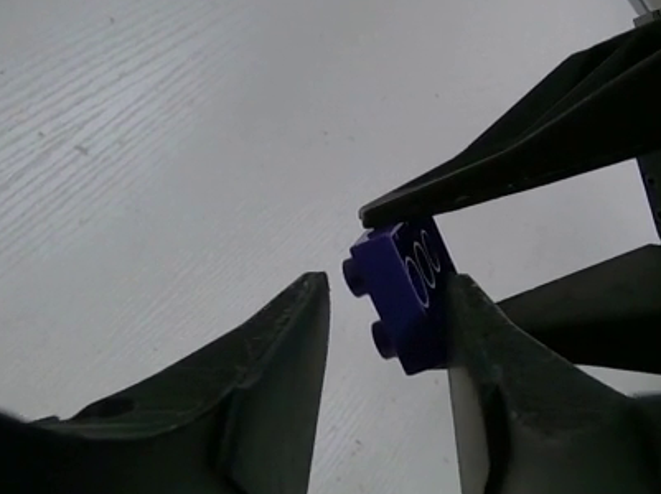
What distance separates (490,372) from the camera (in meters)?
0.085

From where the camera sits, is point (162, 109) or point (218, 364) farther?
point (162, 109)

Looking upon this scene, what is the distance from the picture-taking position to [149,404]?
7.8 cm

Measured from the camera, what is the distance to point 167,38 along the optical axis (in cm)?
37.8

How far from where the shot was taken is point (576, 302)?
14.1 cm

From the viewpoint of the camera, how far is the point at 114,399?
0.084 m

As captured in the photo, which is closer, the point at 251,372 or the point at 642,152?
the point at 251,372

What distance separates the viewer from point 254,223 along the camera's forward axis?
38.4 cm

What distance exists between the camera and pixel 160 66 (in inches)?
14.73

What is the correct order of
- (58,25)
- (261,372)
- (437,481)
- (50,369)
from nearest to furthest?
(261,372) < (50,369) < (58,25) < (437,481)

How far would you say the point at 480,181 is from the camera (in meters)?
0.132

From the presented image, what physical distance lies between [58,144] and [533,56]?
0.372 metres

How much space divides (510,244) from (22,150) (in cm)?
32.2

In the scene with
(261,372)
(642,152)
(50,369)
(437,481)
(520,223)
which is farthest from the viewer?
(520,223)

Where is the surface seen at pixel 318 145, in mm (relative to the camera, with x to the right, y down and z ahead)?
(-7, -65, 413)

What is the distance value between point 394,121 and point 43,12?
0.718ft

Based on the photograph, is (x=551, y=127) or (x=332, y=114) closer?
(x=551, y=127)

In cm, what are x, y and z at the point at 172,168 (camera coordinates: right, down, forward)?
(-8.7, -4.4, 36.8)

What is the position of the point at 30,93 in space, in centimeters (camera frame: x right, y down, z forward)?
(-15.1, -7.9, 34.1)

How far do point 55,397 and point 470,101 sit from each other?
1.104ft

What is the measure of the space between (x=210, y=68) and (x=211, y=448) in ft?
1.150

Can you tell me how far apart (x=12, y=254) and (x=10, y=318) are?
3.0cm

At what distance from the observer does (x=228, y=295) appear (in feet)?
1.215
